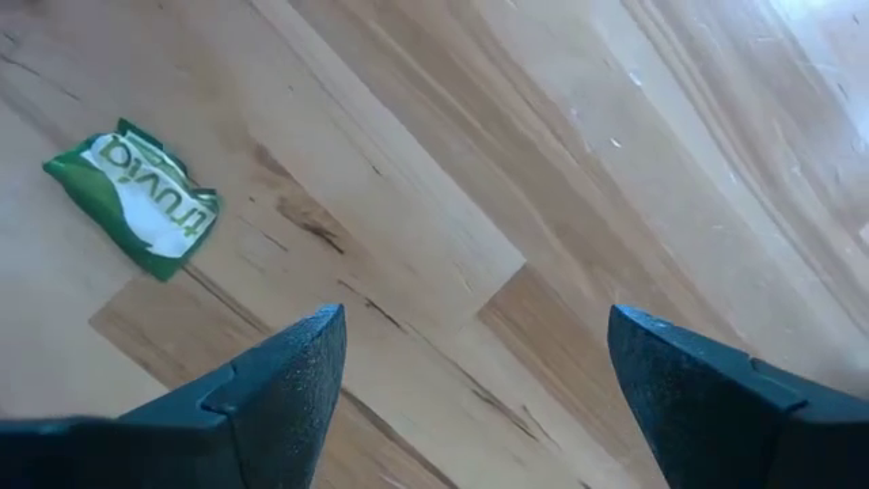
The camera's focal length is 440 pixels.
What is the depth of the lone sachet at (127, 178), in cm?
14.7
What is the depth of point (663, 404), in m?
0.09
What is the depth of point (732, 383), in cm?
6.8
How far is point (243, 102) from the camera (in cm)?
16.1
